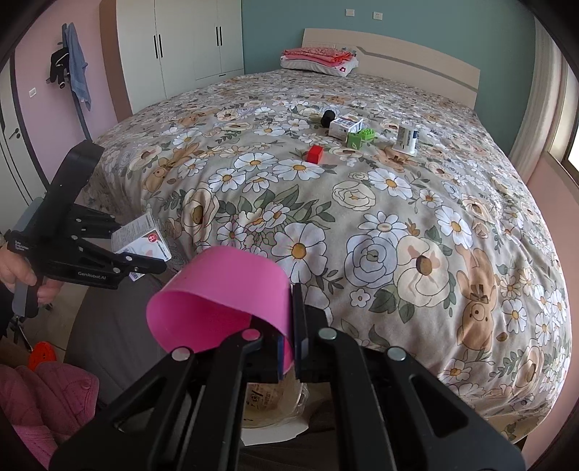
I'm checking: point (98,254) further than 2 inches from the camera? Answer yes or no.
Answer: yes
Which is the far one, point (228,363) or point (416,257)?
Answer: point (416,257)
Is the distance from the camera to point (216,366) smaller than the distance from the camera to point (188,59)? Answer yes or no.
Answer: yes
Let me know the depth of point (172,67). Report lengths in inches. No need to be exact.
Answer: roughly 60 inches
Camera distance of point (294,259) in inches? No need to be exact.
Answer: roughly 11 inches
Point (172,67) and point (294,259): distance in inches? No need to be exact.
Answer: roughly 95 inches
